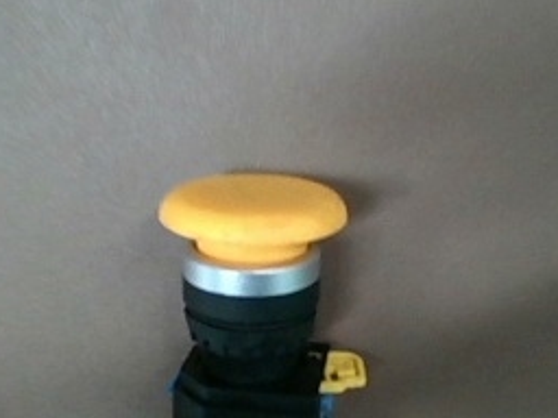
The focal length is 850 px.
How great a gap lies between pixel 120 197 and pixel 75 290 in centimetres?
2.7

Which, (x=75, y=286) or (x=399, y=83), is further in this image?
(x=75, y=286)

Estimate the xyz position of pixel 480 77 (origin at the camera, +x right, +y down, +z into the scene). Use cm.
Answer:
(4.3, -2.8, 18.2)

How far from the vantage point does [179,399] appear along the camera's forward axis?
184mm

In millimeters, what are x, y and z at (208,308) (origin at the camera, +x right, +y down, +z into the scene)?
(-15, 20, 175)

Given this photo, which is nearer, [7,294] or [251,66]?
[251,66]

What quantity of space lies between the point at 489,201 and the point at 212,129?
0.211 ft

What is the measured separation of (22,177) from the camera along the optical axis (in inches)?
8.04

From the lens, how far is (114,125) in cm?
19.8

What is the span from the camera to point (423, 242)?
0.192 m

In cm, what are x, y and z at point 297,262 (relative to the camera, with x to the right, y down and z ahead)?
(0.4, 1.1, 17.4)

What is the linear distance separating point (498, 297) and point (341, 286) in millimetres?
35

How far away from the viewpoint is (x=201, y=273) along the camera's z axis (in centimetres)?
17.4

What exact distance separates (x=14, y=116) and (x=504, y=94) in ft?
0.373

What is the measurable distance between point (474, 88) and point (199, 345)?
0.081 meters

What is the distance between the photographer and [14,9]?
0.196m

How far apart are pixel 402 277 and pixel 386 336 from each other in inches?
0.58

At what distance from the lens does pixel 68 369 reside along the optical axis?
0.213 metres

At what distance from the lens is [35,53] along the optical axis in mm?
197

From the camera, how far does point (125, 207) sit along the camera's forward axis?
20.2 centimetres
